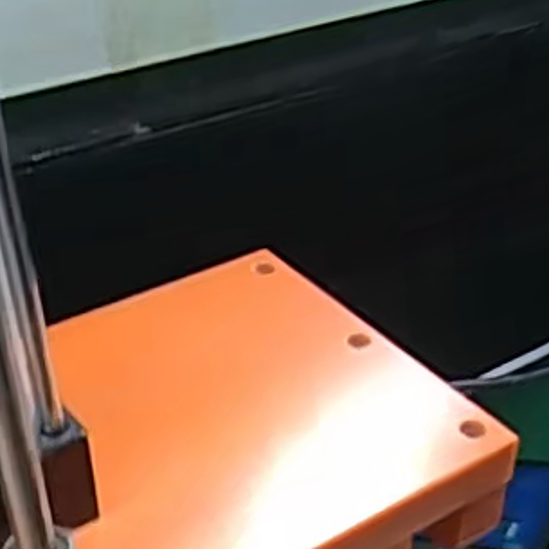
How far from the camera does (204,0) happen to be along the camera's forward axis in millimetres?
371

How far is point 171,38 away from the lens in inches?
14.54

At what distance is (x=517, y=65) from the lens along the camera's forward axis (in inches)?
68.69

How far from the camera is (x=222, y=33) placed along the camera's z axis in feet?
1.248

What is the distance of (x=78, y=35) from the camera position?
348 mm

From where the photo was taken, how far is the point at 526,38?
174.9 centimetres
